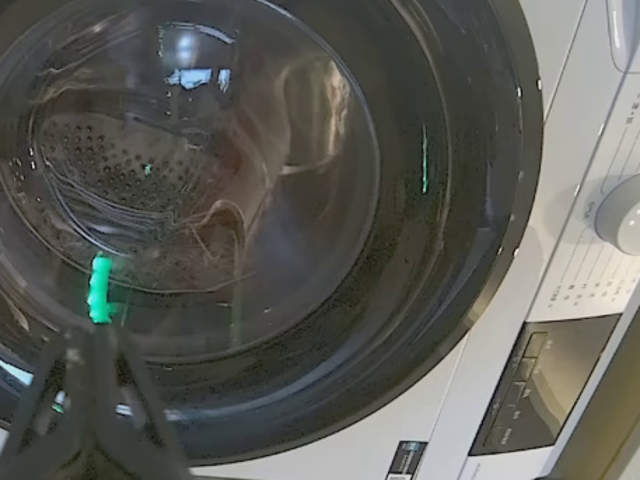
the spot at pixel <308, 435> depth (from camera) ... 56.2 cm
the spot at pixel <335, 382> depth (from camera) ... 54.6 cm
the spot at pixel <186, 56> depth (from camera) ... 44.8 cm
